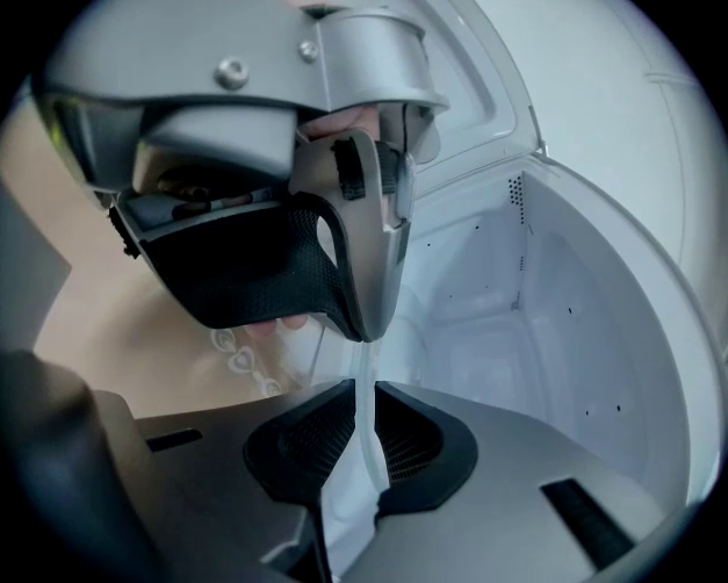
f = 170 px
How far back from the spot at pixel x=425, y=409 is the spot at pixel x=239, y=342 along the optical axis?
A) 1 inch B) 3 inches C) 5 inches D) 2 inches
D)
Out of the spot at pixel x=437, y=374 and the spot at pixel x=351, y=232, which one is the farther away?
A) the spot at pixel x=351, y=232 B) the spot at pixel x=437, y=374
B)
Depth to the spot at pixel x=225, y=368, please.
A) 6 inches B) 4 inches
B)
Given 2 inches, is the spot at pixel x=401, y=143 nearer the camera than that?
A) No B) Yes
A)
